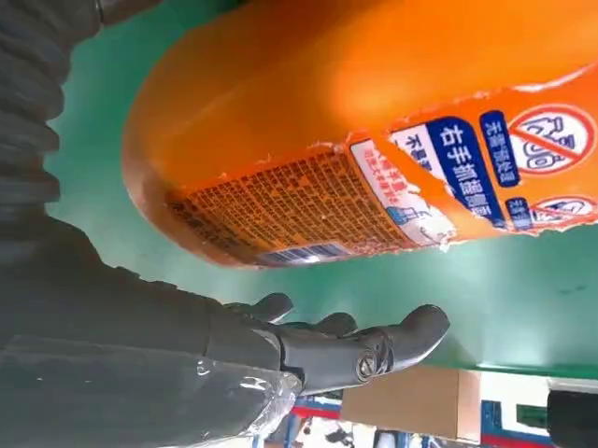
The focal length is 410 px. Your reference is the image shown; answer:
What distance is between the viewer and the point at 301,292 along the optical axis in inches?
17.65

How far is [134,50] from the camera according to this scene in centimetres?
17.2

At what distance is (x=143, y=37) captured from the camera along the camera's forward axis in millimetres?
165

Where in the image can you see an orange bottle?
(426,112)

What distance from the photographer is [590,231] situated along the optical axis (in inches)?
8.62

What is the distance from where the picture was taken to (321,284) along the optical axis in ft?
1.33

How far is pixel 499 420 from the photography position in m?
2.12

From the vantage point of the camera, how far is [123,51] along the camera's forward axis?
0.17 metres

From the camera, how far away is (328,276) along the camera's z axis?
15.12 inches
